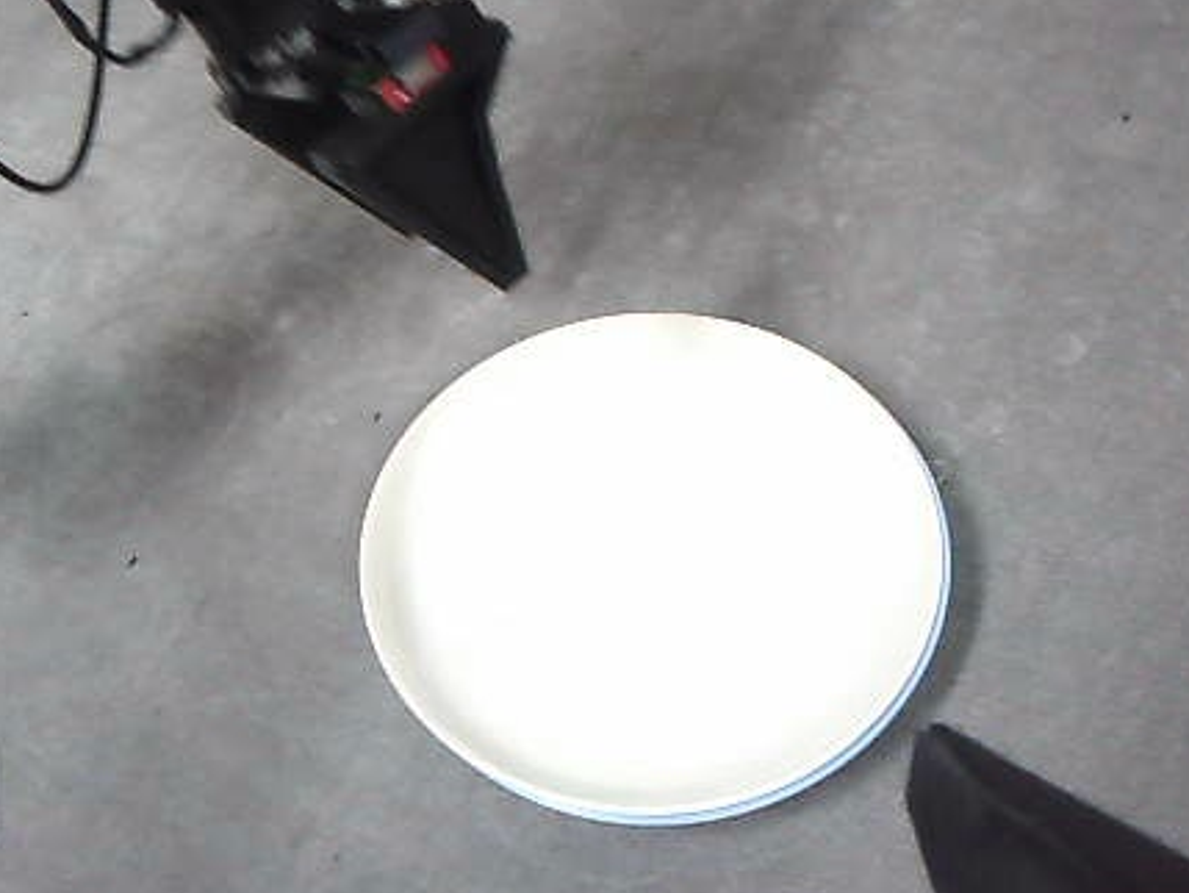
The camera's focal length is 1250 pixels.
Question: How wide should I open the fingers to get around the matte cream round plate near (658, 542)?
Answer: 20.8 cm

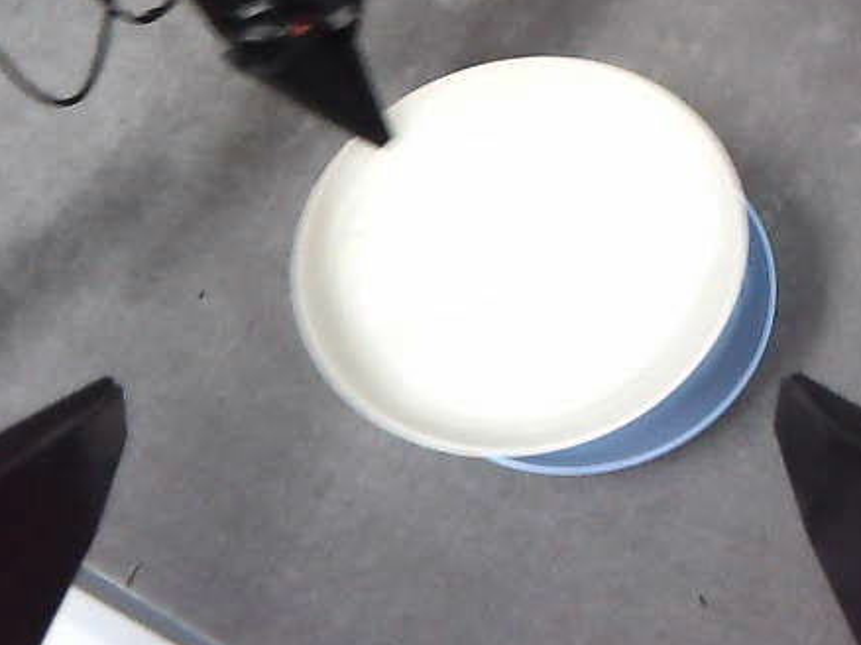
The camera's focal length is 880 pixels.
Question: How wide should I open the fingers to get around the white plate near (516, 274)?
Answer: 19.2 cm

